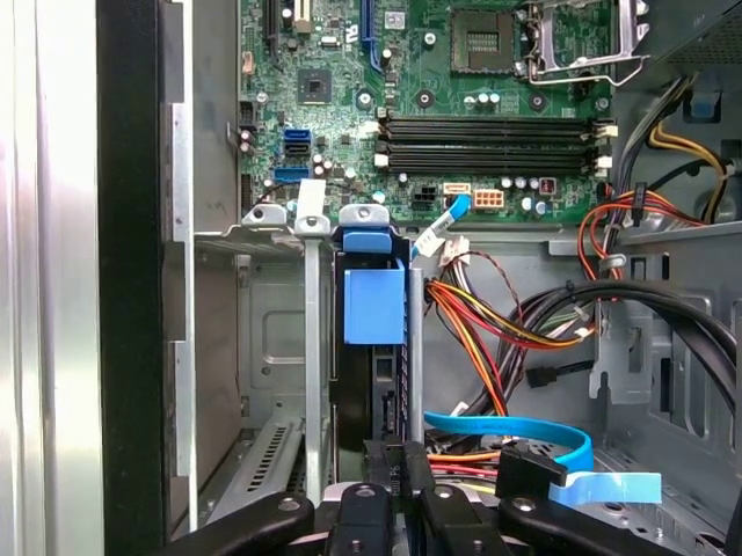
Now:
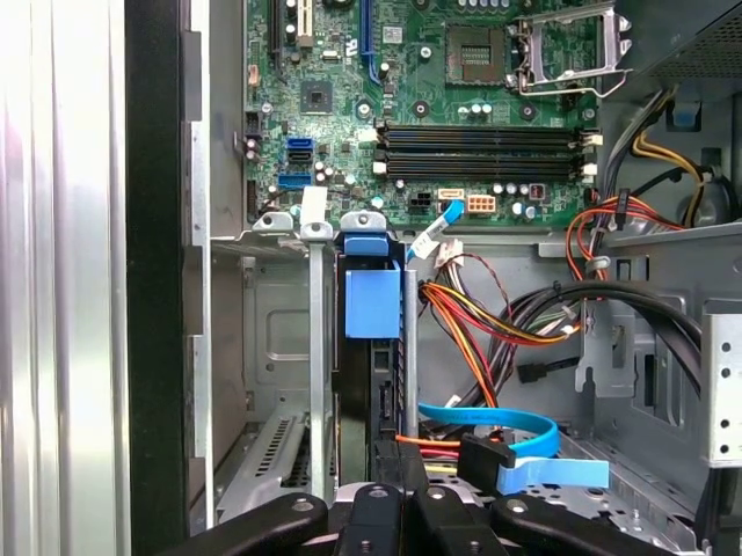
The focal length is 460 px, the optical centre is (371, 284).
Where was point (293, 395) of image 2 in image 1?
[290, 400]
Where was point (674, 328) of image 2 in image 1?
[698, 331]
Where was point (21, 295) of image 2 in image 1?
[4, 296]
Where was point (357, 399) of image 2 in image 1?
[357, 408]
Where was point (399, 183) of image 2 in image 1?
[402, 177]
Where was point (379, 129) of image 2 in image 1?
[381, 119]
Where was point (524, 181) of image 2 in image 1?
[534, 175]
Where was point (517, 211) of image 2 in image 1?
[527, 206]
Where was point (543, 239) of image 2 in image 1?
[553, 236]
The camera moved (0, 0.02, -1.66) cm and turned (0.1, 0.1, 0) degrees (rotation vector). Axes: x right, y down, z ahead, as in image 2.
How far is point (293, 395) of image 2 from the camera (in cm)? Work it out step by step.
Match in image 1: (290, 400)
Lens distortion: small
Without the rotation = (290, 400) rotated by (-0.1, -0.1, 0) degrees = (289, 401)
Disparity in y = 401 - 395 = 6 px, too small to triangulate
Estimated depth ≈ 33.2 cm
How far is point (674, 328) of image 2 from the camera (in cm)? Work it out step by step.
Match in image 1: (698, 331)
Lens distortion: small
Without the rotation = (698, 331) rotated by (-0.1, -0.1, 0) degrees = (697, 332)
Disparity in x = 697 - 674 = 23 px
Pixels from centre = 697 - 371 = 326 px
Depth = (focal length × move right - pixels from centre × move ahead) / disparity = (460 × 0 - 326 × (-1.66)) / 23 = (0 - (-541.16)) / 23 = 541.16 / 23 = 23.5 cm
